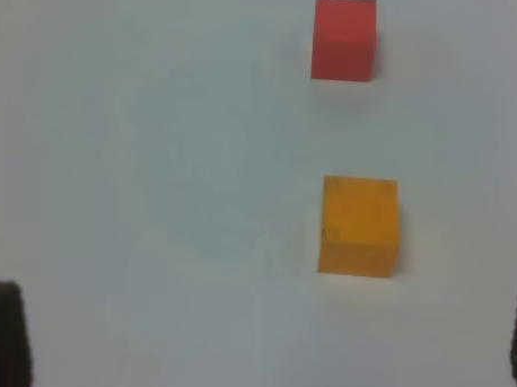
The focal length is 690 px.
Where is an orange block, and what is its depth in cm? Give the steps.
Position in the image: (360, 210)
Endpoints: (357, 274), (364, 179)
Size in the image = √((364 - 357)² + (274 - 179)²) = 95 px
Real size ≈ 5.2 cm
Depth = focal length × real size / size in the image = 690 × 5.2 / 95 = 37.8 cm
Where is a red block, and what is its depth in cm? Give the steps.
Position in the image: (345, 22)
Endpoints: (314, 37), (376, 40)
Size in the image = √((376 - 314)² + (40 - 37)²) = 62 px
Real size ≈ 3.9 cm
Depth = focal length × real size / size in the image = 690 × 3.9 / 62 = 43.4 cm
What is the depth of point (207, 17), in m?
0.507
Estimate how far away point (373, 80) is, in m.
0.468
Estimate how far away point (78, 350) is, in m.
0.351
